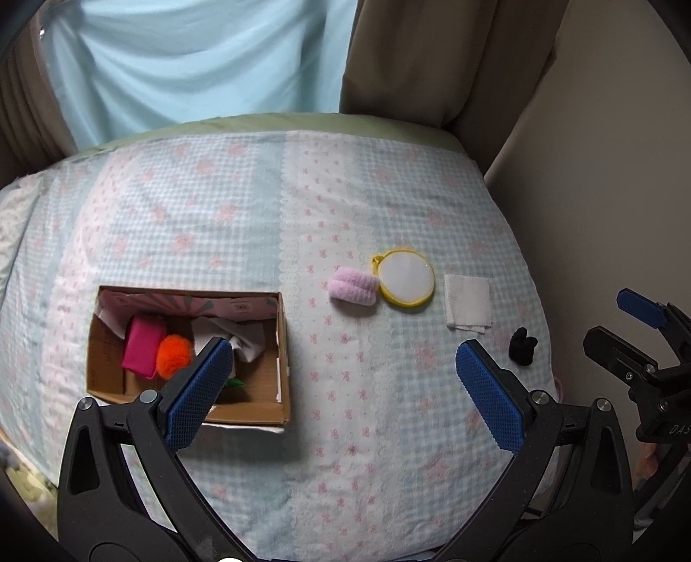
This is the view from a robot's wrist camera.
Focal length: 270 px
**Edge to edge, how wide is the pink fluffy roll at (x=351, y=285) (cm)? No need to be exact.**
About 5 cm, judging by the image.

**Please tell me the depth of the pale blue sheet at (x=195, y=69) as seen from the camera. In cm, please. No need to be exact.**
55 cm.

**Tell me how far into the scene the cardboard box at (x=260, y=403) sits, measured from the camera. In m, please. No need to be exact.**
0.33 m, roughly.

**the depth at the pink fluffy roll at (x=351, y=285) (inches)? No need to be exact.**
Around 16 in.

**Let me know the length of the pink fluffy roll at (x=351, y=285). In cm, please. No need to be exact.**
Around 7 cm long.

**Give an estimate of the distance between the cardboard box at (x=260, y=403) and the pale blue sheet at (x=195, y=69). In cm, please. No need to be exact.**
Around 89 cm, point to point.

